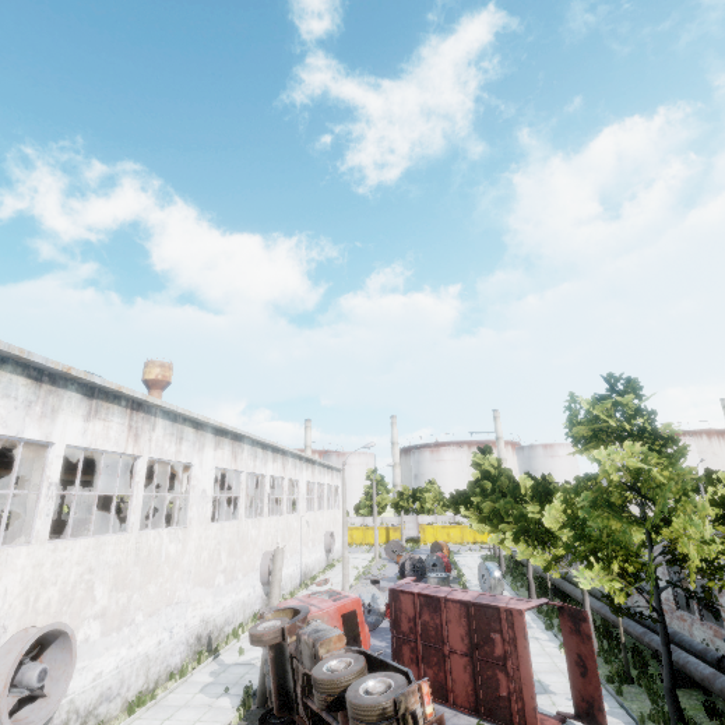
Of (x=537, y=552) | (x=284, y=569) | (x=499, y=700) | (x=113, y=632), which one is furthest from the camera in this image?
(x=284, y=569)

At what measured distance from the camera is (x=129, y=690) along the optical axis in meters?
15.1

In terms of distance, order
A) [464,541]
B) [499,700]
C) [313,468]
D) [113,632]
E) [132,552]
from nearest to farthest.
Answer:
1. [499,700]
2. [113,632]
3. [132,552]
4. [313,468]
5. [464,541]

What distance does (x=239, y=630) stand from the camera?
23.3m

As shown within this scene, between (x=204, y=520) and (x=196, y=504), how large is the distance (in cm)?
115

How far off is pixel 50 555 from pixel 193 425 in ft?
27.7

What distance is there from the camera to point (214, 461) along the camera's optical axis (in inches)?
871

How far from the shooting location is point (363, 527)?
66.9 m

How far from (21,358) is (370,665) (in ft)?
37.6

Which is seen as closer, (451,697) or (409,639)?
(451,697)

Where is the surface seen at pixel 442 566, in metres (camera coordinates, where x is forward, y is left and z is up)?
(36.27, -6.25, -16.14)

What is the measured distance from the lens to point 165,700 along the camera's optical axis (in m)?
15.7

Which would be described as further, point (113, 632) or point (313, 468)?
point (313, 468)

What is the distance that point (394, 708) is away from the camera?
346 inches

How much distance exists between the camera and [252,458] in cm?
2707

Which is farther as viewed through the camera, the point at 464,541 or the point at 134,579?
the point at 464,541

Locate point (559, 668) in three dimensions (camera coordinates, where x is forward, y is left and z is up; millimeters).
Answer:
(17863, -7532, -11738)

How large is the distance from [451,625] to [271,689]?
240 inches

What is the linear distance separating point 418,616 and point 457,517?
59.9 metres

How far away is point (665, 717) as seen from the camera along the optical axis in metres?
13.4

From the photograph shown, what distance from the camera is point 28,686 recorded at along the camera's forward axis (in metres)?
10.8

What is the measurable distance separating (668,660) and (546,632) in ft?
34.8

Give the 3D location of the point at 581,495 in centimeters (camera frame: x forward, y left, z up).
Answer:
(1436, -685, -416)
